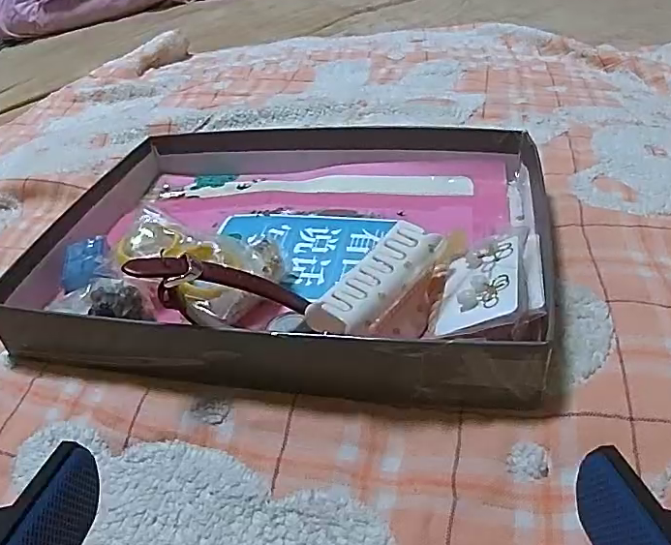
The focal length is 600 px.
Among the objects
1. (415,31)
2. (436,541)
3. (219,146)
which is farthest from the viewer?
(415,31)

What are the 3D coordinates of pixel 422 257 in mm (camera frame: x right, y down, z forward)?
(42, -7, 283)

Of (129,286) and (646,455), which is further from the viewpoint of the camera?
(129,286)

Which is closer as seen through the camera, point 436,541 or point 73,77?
point 436,541

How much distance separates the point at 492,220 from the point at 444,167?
2.72 inches

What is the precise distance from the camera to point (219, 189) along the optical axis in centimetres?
45.5

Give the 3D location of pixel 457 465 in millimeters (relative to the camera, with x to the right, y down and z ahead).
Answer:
(50, 79, 232)

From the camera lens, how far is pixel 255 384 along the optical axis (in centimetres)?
27.7

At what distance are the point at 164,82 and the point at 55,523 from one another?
72.4 cm

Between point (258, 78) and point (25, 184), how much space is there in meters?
0.331

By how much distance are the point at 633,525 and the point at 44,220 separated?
0.476 metres

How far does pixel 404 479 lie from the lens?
23.2 cm

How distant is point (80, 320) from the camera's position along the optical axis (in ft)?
0.915

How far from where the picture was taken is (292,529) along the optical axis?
22.1cm

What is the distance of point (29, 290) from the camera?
33.9 centimetres

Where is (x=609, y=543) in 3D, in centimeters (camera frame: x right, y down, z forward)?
(5.1, 5.0, 9.3)

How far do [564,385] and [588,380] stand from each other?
0.037ft

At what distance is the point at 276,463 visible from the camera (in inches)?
9.73

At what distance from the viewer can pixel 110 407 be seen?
0.911 feet

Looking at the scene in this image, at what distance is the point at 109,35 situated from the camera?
1274mm

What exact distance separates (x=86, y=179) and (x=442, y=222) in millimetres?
304

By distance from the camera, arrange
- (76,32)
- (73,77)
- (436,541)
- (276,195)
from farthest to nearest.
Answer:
1. (76,32)
2. (73,77)
3. (276,195)
4. (436,541)

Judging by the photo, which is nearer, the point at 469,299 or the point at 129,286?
the point at 469,299
